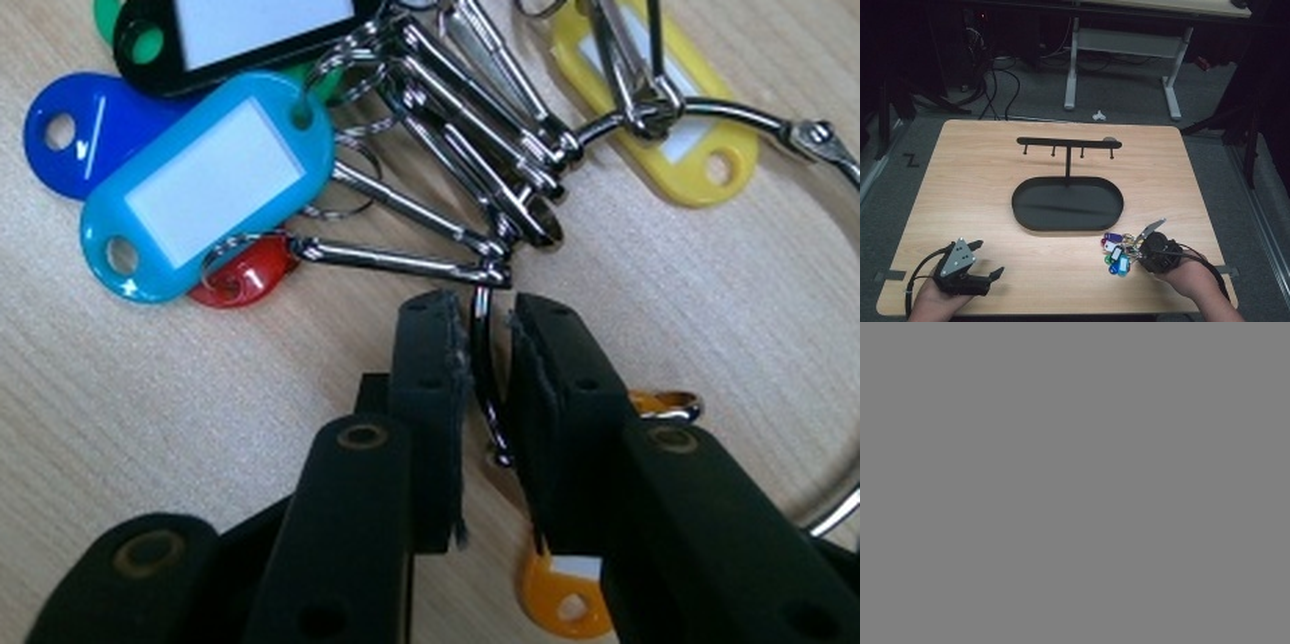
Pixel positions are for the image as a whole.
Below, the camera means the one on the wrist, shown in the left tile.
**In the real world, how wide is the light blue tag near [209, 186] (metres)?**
0.020 m

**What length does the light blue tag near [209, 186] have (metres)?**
0.047 m

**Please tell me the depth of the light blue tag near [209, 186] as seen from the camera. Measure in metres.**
0.096 m

